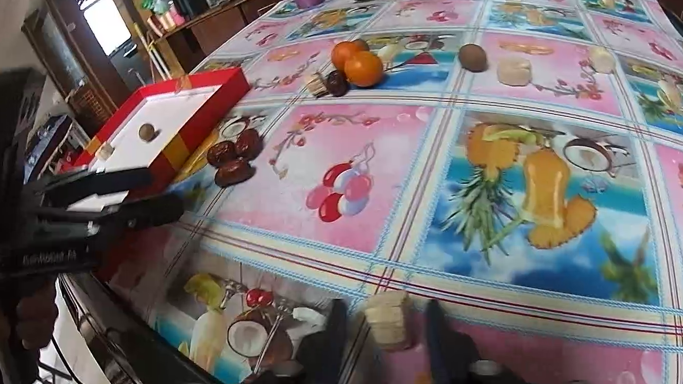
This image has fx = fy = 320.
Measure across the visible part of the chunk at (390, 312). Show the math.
Physical size ≈ 2.5 cm
Opposite edges: (381, 291), (406, 349)
Size in pixels = √((406 - 381)² + (349 - 291)²) = 63 px
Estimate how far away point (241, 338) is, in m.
0.141
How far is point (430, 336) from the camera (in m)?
0.101
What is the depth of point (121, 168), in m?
0.280
